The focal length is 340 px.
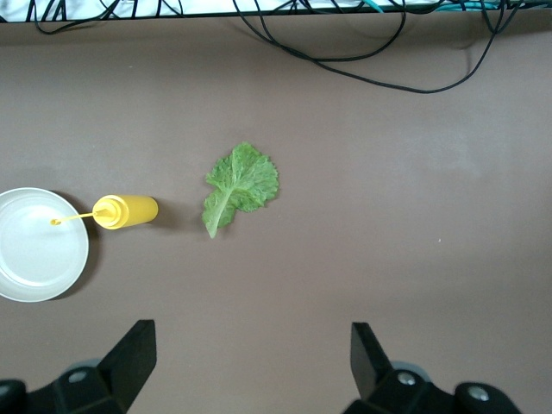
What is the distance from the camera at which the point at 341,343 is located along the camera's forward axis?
614 mm

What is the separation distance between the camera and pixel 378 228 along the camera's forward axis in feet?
2.01

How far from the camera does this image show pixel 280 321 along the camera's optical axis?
0.61 m

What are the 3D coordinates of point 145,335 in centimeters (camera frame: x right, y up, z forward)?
(-5.5, -5.3, 13.8)

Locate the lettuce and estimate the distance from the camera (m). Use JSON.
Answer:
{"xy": [241, 188], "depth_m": 0.582}

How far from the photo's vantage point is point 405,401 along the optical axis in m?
0.09

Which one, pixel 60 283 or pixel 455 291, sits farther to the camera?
pixel 455 291

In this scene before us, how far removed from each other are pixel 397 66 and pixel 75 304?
728 millimetres

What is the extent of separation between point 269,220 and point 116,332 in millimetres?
345

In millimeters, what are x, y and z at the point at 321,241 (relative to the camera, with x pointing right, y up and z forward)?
(79, -61, 611)

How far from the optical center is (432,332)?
619 mm

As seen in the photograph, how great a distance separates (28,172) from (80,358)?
0.35 m

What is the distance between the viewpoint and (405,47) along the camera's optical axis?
0.61m

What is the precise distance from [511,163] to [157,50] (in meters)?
0.68

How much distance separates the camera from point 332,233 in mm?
611

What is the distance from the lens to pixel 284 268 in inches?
23.99
